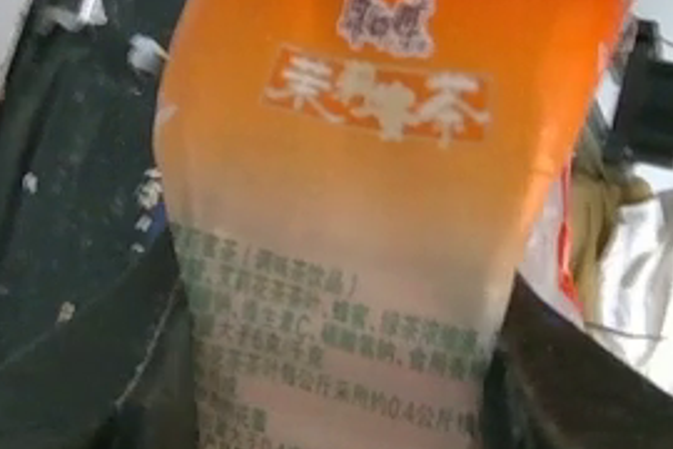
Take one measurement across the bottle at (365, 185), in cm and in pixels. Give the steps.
Physical size ~ 4.1 cm
Endpoints: (154, 134), (529, 226)
Size in pixels = sqrt((529 - 154)**2 + (226 - 134)**2) = 386 px
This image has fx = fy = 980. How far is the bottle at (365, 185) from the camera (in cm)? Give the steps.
Distance = focal length * physical size / size in pixels = 980 * 4.1 / 386 = 10.4 cm
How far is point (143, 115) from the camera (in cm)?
28.6
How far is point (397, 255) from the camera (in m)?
0.099
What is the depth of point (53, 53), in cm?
24.8
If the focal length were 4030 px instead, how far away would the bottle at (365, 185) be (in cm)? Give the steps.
Distance = focal length * physical size / size in pixels = 4030 * 4.1 / 386 = 42.8 cm
